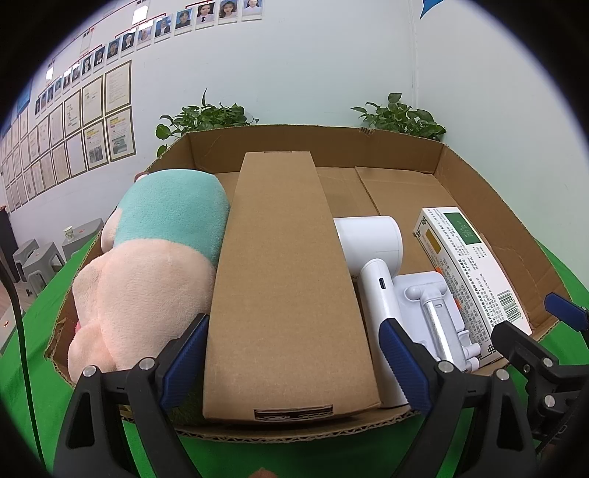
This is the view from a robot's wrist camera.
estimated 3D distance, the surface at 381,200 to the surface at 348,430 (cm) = 29
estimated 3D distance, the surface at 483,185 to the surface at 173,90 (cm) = 142
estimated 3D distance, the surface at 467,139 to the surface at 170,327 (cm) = 110
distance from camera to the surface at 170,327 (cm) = 9
